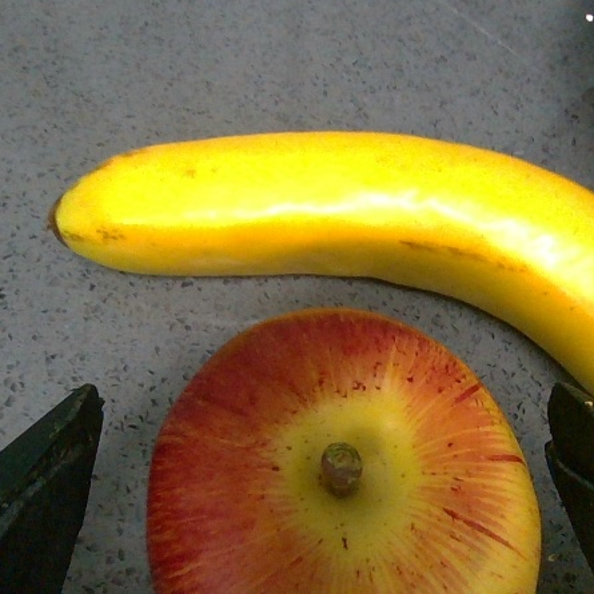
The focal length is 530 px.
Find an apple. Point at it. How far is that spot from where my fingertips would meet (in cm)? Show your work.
Where the fingertips would meet: pixel (313, 393), depth ≈ 10.2 cm
Apple: pixel (342, 467), depth ≈ 8.0 cm
Ahead = object depth - fingertip depth = 8.0 - 10.2 = -2.2 cm
Right of the fingertips ≈ 0.2 cm
Down from the fingertips ≈ 0.7 cm
Distance = √(ahead² + right² + down²) = √((-2.2)² + 0.2² + 0.7²) = 2.3 cm
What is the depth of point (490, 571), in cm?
7.4
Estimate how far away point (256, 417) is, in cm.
8.6
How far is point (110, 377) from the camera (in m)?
0.153
